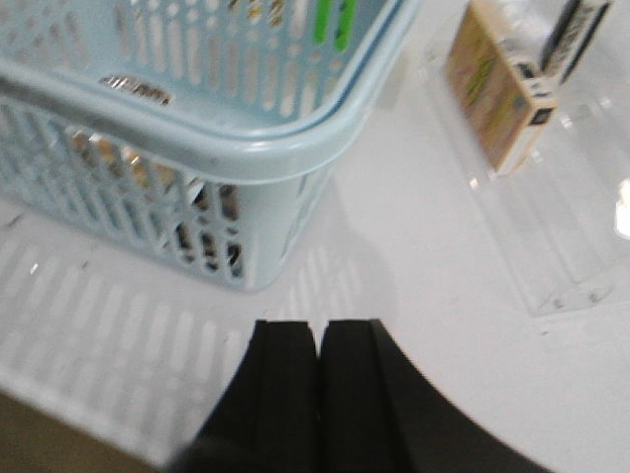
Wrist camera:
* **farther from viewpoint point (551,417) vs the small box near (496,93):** the small box near (496,93)
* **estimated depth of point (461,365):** 14.4 inches
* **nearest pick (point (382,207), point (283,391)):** point (283,391)
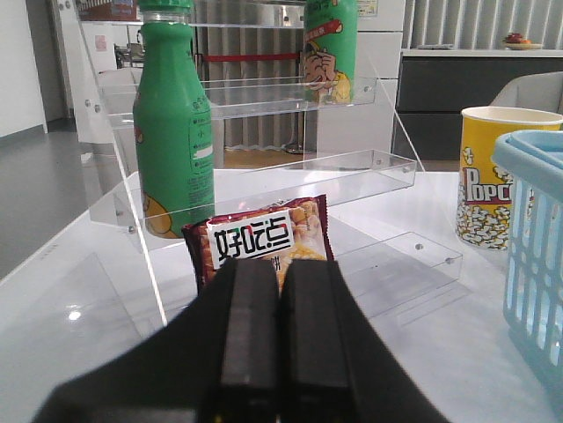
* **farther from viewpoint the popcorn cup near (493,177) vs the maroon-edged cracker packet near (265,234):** the popcorn cup
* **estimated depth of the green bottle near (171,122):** 13.9 inches
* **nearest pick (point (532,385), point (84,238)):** point (532,385)
